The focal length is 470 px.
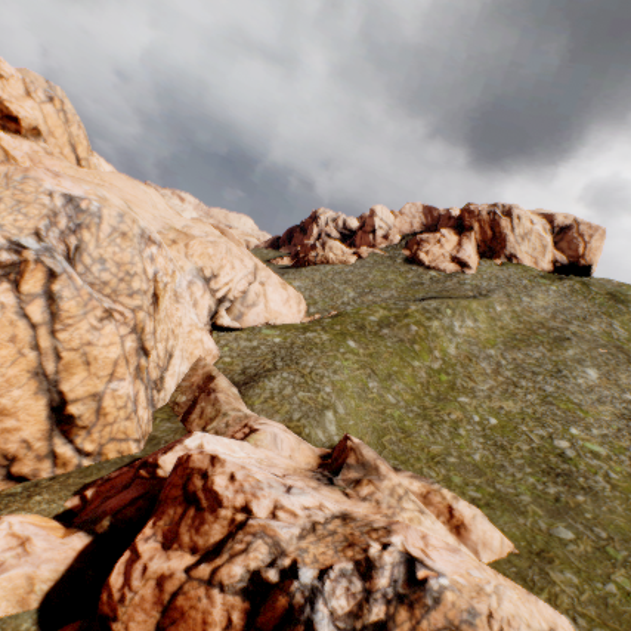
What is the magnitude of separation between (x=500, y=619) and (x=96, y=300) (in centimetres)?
2286

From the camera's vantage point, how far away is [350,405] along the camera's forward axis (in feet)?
119

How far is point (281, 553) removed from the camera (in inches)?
573

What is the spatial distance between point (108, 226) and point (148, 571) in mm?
19137

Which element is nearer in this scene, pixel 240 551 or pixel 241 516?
pixel 240 551

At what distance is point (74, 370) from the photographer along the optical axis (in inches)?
956

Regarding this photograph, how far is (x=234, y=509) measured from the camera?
16579 millimetres

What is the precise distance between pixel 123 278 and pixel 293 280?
50.5m

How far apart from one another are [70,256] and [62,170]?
1946cm

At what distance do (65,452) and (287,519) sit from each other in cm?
1526

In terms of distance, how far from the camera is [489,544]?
23.9m

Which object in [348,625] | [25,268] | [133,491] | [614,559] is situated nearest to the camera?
[348,625]

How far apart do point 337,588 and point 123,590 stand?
7.33 m

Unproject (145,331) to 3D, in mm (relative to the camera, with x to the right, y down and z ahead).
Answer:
(-10232, 1145, 28563)

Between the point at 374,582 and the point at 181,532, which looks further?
the point at 181,532

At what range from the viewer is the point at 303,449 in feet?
95.7

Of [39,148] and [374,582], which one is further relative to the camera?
[39,148]

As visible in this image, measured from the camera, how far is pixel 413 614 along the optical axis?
1280cm

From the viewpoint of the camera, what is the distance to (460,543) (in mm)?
24034

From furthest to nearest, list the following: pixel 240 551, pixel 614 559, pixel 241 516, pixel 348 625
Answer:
pixel 614 559
pixel 241 516
pixel 240 551
pixel 348 625

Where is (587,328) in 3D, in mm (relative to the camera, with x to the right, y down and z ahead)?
(37435, 2229, 65521)

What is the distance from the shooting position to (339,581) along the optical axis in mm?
13372

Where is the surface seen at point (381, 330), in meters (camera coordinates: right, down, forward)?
(7.08, 1.87, 50.46)
